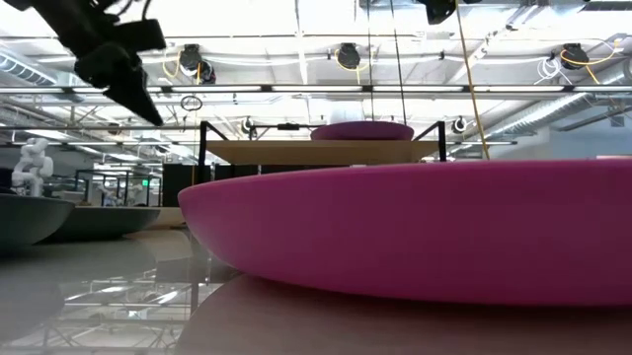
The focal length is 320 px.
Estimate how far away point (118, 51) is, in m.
0.357
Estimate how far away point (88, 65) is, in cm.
35.0
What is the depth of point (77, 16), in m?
0.392
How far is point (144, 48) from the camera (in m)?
0.452
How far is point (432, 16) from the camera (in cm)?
38.3
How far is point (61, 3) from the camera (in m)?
0.385
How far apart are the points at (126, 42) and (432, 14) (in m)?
0.386
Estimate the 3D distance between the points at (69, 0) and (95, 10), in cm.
2.8
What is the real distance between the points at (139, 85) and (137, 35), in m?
0.063
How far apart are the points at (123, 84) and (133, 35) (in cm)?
6.5
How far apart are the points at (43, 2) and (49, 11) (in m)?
0.010
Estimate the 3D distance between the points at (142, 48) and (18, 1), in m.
0.135
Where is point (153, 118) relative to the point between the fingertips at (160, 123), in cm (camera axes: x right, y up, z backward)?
-0.4, 0.5, 1.1
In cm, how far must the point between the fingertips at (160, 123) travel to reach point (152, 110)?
2.2
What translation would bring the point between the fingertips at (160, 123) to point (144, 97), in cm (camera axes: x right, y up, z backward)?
-0.9, 3.2, 2.6
